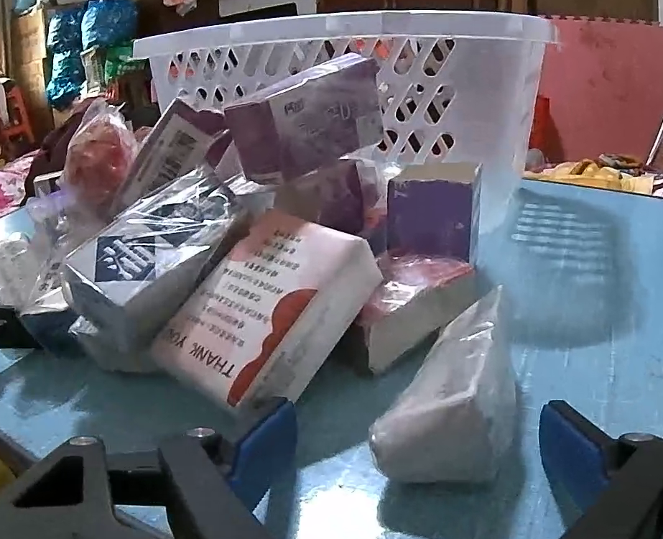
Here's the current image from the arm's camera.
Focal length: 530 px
[INFO] point column 201, row 222 depth estimate: 191 mm
[INFO] camera-to-white wrapped packet near column 447, row 412 distance: 129 mm
[INFO] point column 80, row 395 z distance from camera: 197 mm
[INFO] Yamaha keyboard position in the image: not in view
